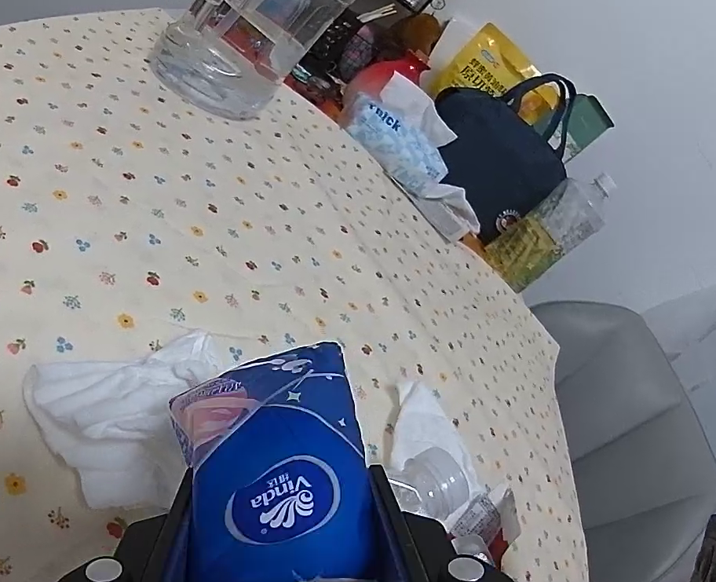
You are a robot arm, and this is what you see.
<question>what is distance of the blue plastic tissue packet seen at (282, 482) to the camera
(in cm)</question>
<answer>about 9 cm</answer>
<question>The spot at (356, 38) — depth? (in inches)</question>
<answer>about 31 in</answer>
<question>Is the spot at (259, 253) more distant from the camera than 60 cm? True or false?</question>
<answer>false</answer>
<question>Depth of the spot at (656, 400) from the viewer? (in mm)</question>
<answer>about 673 mm</answer>
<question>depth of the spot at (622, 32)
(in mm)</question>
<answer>about 832 mm</answer>
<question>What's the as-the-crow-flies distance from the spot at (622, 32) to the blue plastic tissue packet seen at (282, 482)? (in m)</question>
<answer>about 1.14 m</answer>
